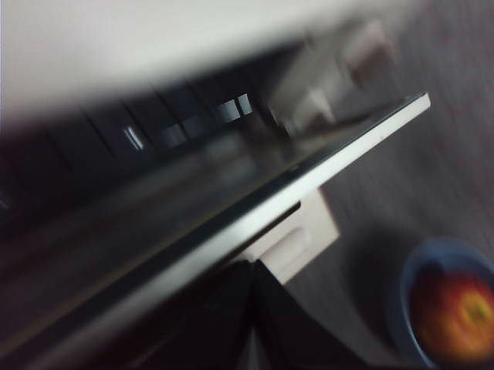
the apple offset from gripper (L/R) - right by 16cm
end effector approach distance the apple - 13cm
